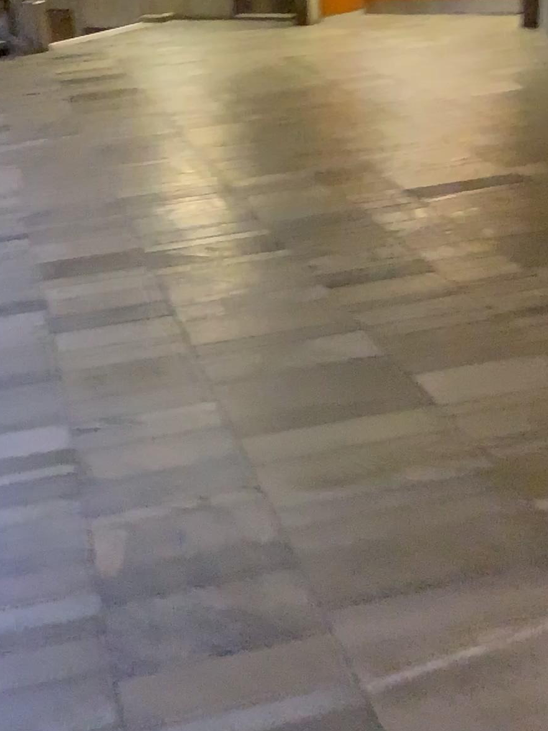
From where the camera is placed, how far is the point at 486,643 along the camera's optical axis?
2.02 m

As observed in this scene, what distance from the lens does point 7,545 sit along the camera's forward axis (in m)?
2.37

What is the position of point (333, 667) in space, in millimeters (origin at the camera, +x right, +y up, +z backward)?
(115, -589, -1976)

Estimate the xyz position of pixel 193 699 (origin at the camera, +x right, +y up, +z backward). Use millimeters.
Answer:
(-155, -639, -1920)

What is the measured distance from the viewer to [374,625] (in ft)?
6.82

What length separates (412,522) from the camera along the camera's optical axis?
2395mm

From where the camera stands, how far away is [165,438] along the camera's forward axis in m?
2.79

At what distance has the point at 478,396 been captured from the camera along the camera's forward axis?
2922mm

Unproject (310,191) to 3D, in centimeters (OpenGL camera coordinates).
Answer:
(17, 84, -473)

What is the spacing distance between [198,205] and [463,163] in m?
1.34

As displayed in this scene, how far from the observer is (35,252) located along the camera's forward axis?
4.29 metres

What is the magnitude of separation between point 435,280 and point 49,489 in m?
1.78

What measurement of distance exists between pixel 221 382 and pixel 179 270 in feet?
3.31

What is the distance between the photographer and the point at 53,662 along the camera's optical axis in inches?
79.5

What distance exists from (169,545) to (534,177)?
3047mm

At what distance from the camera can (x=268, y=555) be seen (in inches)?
90.8
